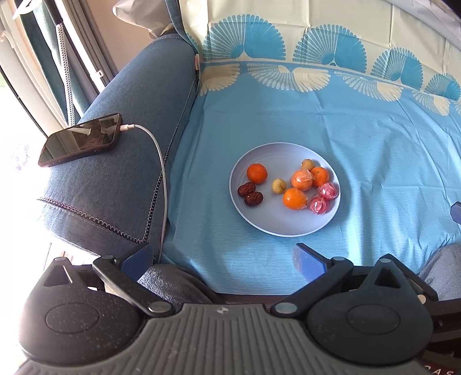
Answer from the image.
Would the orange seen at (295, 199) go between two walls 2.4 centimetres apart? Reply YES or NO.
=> NO
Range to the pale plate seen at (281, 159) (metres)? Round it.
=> ~0.40 metres
